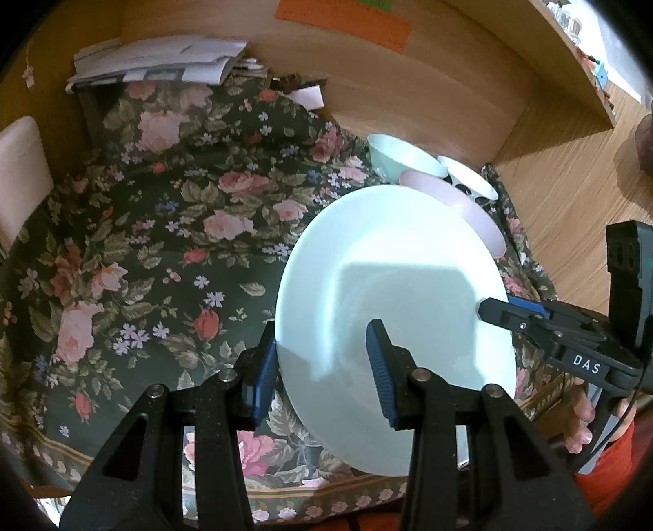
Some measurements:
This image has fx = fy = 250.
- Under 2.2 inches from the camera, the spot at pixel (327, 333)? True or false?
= false
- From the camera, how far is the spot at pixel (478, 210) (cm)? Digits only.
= 30.4
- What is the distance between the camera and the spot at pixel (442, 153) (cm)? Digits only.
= 45.7
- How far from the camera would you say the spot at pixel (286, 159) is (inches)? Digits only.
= 12.7
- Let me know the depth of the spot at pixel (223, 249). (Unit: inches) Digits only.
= 7.9
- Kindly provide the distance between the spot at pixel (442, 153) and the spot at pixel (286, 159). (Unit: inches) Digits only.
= 13.5
